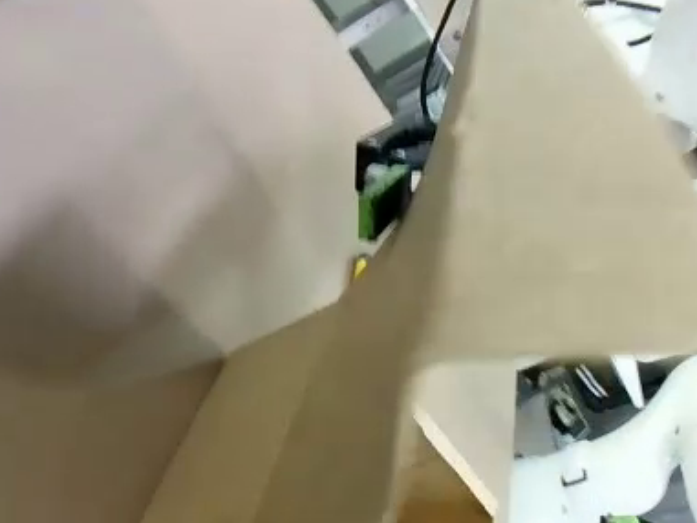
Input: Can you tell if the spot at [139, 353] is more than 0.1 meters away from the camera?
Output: Yes
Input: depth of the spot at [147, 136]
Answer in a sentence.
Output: The camera is 0.394 meters from the spot at [147, 136].
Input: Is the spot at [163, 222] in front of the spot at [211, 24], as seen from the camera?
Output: Yes
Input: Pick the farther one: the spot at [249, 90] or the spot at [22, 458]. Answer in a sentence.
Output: The spot at [249, 90] is further.
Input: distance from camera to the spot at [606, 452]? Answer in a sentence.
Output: It's about 0.739 meters away.
